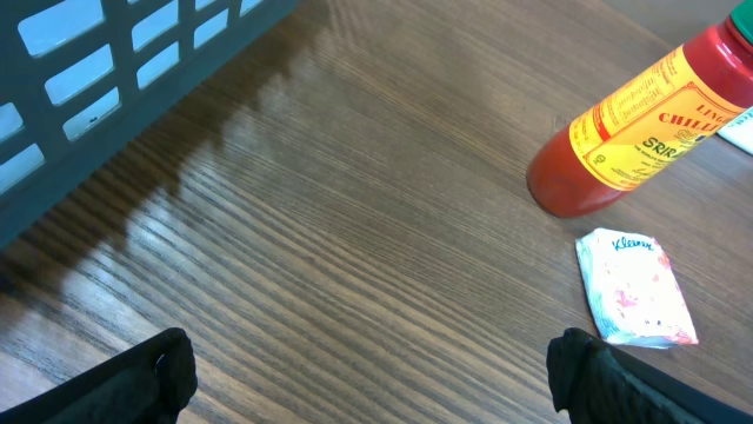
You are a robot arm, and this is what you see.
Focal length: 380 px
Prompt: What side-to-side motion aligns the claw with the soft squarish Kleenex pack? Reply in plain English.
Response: Roughly 6.4 inches to the right.

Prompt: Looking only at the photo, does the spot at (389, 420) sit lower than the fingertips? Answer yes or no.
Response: Yes.

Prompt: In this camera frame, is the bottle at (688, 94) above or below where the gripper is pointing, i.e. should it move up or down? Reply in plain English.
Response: Should be up.

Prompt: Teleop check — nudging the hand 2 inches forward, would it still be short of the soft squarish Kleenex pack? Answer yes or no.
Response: Yes.

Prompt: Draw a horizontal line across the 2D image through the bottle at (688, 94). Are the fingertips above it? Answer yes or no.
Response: No.

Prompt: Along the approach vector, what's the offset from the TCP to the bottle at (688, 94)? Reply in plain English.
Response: About 5.0 inches.

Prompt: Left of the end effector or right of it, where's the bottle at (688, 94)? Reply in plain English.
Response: Right, no doubt.

